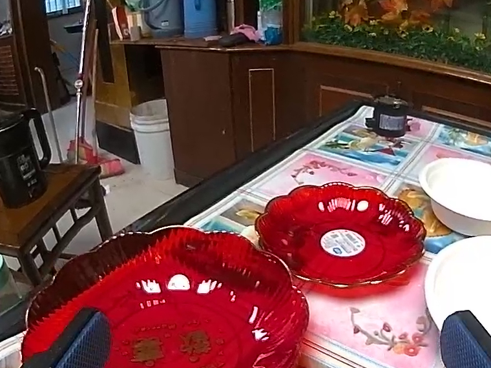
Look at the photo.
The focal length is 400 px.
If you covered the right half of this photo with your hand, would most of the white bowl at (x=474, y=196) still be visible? no
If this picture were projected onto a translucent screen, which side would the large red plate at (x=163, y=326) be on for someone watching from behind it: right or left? right
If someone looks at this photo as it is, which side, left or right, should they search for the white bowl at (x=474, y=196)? right
